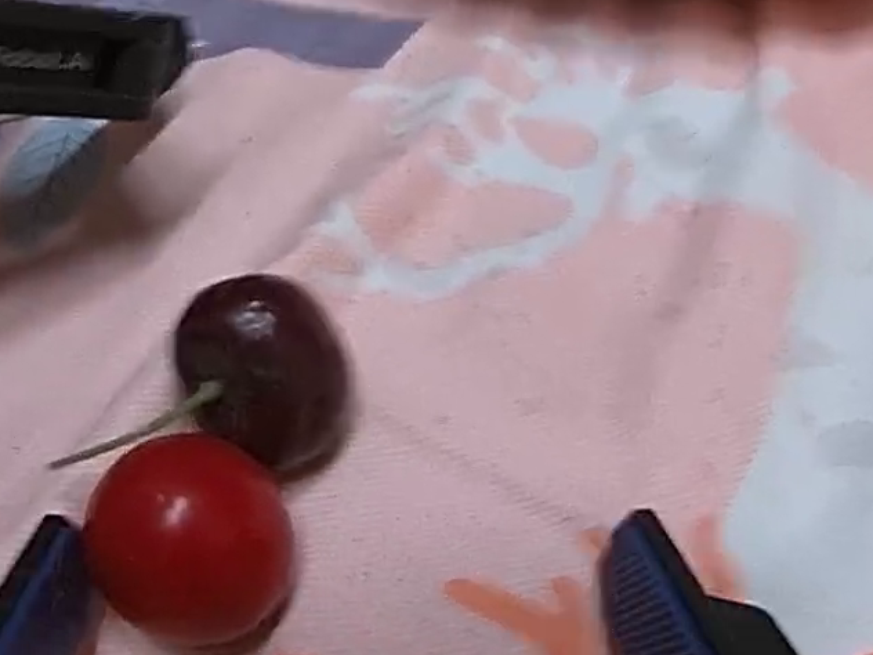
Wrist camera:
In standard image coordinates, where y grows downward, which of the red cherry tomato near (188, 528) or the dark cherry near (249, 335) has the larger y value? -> the red cherry tomato
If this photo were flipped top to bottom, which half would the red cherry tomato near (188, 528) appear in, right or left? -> left
